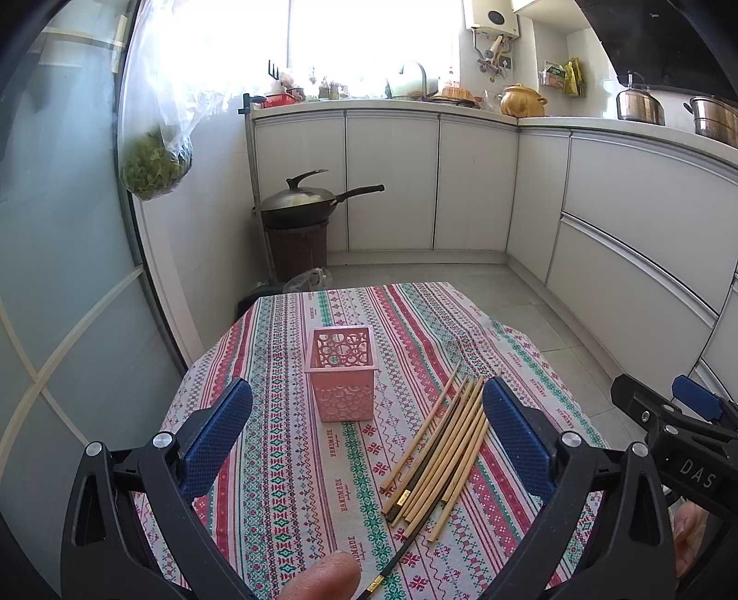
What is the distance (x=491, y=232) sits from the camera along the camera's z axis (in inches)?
51.00

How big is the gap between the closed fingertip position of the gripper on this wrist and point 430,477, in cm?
21.4

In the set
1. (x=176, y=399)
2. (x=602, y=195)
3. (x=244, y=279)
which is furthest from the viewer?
(x=244, y=279)

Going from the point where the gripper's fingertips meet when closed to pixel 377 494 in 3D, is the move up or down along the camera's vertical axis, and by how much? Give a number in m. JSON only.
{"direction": "down", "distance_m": 0.169}

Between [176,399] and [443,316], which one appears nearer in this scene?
[176,399]

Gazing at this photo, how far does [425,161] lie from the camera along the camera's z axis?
111.4 centimetres

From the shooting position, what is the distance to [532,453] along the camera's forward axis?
2.58 inches

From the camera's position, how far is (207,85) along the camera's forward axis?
54.9 cm

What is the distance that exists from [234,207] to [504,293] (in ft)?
3.773

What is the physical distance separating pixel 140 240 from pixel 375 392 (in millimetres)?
416

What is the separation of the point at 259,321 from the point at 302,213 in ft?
1.674

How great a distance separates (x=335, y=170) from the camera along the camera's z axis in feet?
3.675

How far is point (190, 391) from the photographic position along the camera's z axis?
1.195 ft

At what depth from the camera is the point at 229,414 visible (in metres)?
0.085

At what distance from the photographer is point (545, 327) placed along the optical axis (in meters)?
0.925

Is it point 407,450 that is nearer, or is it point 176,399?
point 407,450

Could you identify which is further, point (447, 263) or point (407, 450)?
point (447, 263)

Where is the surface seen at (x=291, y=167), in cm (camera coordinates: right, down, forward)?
(-33.5, -57.9, 109.8)

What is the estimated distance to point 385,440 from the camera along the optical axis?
1.032 feet

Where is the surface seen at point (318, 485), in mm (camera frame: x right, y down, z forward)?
(-55, 199, 260)

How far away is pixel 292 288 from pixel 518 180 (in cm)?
111.8

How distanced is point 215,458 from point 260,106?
1376 millimetres

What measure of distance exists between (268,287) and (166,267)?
60.9cm

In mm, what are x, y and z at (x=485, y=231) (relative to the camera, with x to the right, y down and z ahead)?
(575, -349, 1291)

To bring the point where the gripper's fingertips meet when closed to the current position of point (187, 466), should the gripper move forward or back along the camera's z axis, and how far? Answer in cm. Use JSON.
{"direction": "back", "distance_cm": 7.4}

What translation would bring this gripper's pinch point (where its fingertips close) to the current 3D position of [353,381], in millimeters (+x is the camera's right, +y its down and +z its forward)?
(-17, 52, 170)

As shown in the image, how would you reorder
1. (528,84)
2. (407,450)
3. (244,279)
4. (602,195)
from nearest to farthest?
(407,450) < (602,195) < (244,279) < (528,84)
